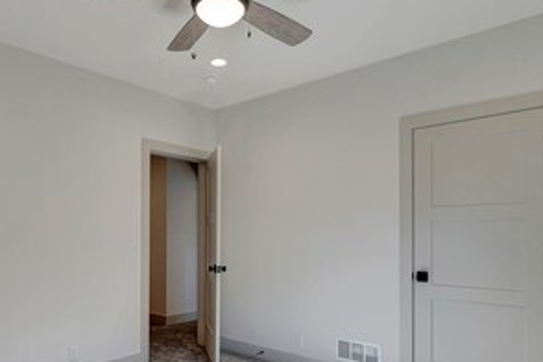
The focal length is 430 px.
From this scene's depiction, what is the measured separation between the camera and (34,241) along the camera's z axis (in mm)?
3153

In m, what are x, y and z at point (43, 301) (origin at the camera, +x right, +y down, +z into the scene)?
(-1.86, 0.99, 3.14)

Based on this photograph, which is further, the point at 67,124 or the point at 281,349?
the point at 281,349

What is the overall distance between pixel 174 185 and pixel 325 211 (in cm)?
298

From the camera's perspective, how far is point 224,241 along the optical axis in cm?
475

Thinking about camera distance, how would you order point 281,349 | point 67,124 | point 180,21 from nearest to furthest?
point 180,21, point 67,124, point 281,349

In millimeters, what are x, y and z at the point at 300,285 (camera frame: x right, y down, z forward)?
(242, 1035, 4096)

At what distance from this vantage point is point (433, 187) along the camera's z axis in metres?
3.48

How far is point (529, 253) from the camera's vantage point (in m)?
3.07

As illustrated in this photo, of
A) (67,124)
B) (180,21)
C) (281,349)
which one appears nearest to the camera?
(180,21)

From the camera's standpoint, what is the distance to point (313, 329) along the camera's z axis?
3949mm

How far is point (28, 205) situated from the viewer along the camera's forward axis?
10.3 ft

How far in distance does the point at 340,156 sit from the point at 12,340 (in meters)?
3.13

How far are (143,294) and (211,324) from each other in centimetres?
73

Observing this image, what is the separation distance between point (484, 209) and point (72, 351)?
339 cm

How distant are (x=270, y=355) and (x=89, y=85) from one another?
121 inches

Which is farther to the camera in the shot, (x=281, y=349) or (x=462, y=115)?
(x=281, y=349)

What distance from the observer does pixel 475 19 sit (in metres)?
3.25

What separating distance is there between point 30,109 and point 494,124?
3450 mm

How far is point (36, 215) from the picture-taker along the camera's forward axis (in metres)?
3.19

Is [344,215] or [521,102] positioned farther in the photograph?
[344,215]

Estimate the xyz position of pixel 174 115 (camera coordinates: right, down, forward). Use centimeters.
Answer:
(-105, -65, 449)

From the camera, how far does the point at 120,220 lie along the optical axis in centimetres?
383
